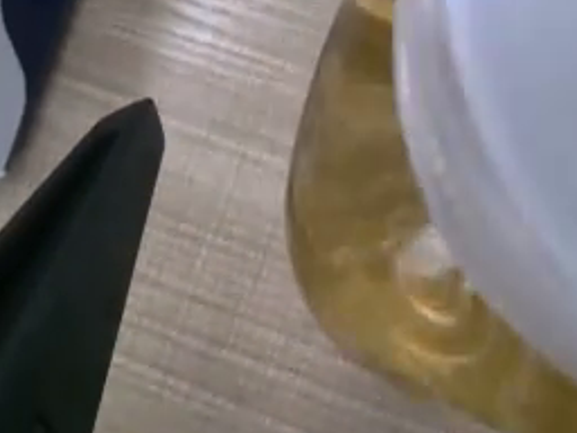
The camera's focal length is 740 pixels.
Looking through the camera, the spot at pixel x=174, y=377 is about 7.9 in away.
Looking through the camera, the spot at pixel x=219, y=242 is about 7.9 in away.
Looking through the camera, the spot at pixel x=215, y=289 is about 7.9 in away.
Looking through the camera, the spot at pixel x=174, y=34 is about 8.2 in away.
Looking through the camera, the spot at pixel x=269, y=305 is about 7.8 in away.
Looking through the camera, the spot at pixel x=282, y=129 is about 7.9 in away.
